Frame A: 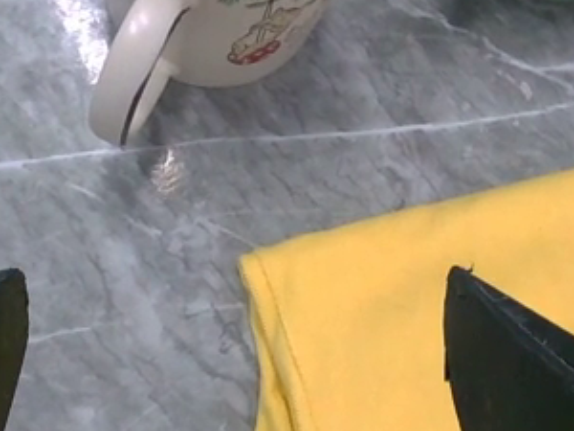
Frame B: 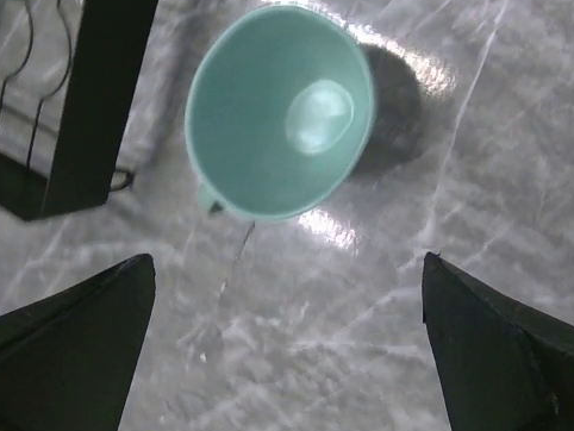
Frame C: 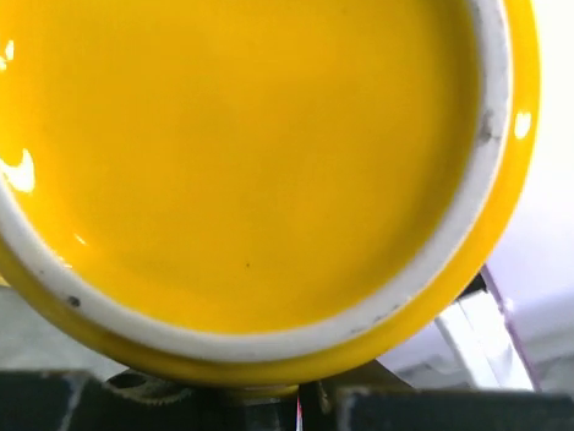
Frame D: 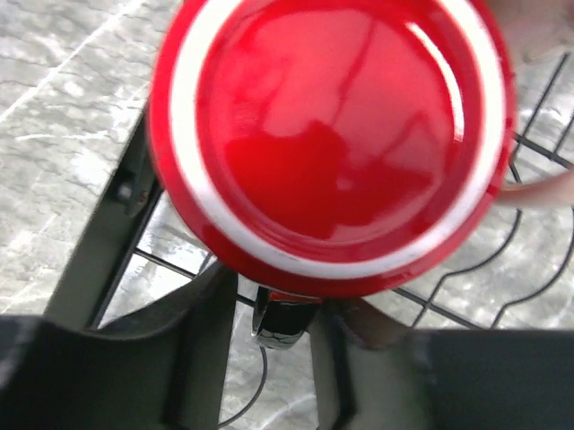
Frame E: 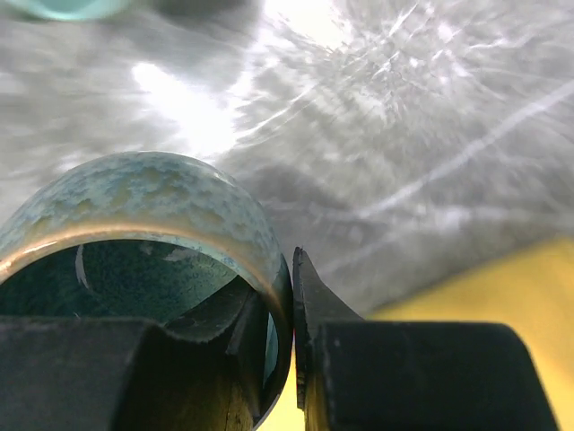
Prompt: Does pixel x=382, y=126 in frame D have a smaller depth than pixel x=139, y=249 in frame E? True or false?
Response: true

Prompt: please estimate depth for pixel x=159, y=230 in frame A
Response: 32.8 cm

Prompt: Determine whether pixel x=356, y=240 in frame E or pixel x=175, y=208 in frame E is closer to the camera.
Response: pixel x=175, y=208 in frame E

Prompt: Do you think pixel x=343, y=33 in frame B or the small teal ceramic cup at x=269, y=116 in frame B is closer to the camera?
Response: pixel x=343, y=33 in frame B

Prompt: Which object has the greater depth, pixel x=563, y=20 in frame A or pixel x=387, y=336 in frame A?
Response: pixel x=563, y=20 in frame A

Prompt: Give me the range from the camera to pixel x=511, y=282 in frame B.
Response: 23.0 cm

